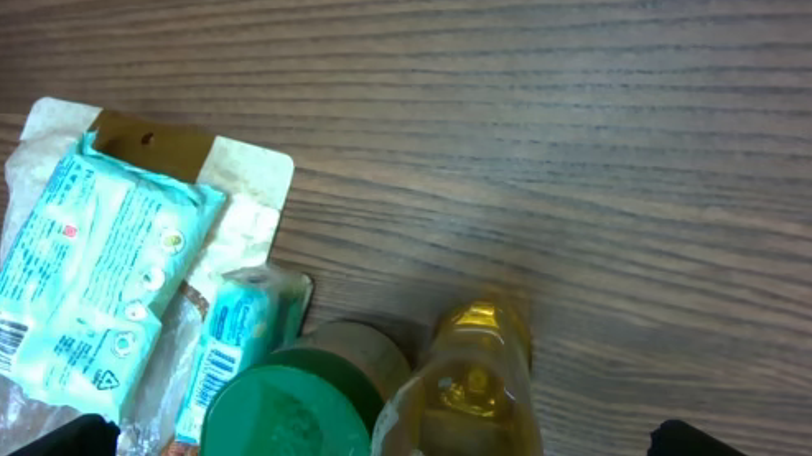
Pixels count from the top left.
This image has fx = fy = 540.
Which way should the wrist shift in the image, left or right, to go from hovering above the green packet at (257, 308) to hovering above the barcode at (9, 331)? Left
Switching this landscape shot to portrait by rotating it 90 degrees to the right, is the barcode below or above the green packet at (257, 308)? Above
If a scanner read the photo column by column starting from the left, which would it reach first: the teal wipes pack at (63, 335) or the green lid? The teal wipes pack
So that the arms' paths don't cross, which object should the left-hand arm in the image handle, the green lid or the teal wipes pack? The teal wipes pack
